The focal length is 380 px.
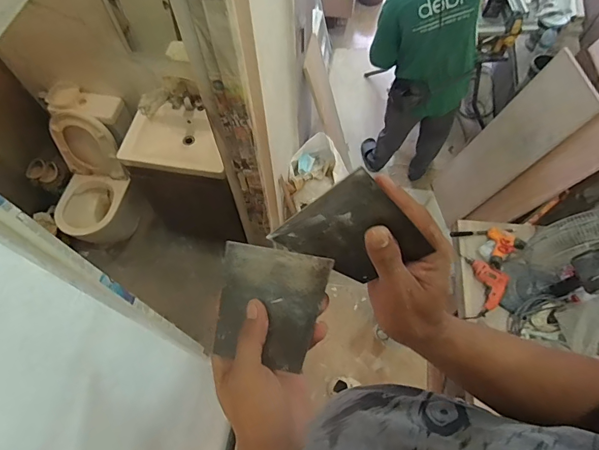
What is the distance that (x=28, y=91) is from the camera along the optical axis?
201.1 cm

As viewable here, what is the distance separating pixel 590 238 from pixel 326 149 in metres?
1.10

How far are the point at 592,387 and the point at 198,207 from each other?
2208mm

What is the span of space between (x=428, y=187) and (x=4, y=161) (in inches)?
97.46

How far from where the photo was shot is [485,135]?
7.233ft

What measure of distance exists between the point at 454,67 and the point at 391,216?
1.75 m

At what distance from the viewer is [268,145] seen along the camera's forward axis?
137.7cm

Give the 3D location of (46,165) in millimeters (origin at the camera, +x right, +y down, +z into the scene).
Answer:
(-1454, -343, 2172)

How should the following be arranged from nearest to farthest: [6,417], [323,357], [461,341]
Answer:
[461,341] < [6,417] < [323,357]

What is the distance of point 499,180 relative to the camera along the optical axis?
7.285 feet

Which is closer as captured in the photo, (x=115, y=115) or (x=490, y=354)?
(x=490, y=354)

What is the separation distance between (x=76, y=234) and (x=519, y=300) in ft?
7.63

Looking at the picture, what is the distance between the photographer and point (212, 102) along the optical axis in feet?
3.88

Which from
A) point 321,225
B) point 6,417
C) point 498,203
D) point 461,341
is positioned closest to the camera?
point 321,225

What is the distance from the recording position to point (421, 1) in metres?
1.59

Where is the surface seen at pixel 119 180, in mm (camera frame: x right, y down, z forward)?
(-1064, -259, 2240)

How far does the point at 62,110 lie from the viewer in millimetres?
1997

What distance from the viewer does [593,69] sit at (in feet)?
5.62

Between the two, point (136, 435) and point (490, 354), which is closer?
point (490, 354)

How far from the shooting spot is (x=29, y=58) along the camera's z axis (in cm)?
189.6

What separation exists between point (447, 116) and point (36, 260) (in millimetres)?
2062

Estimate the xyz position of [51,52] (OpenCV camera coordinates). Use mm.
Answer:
(-1203, -836, 1850)
